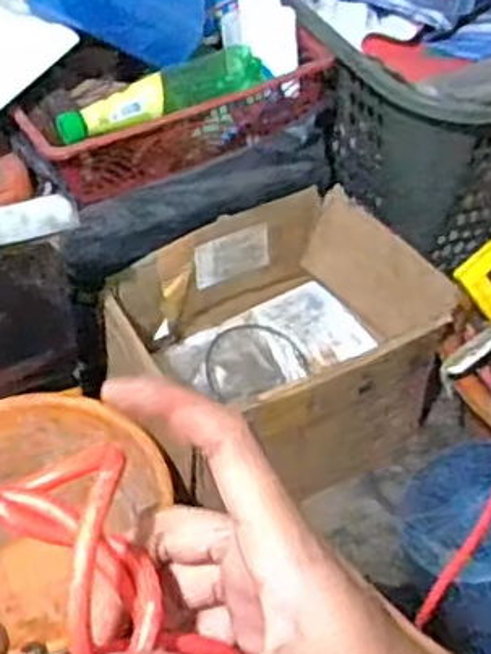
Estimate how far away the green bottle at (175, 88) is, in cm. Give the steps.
Opposite edges: (53, 129), (260, 60)
Actual span: about 22.4 cm
Span in pixels = sqrt((260 - 53)^2 + (129 - 60)^2) = 218 px
Focal length: about 930 px
Distance from the camera = focal length * actual span / span in pixels = 930 * 22.4 / 218 = 95.6 cm
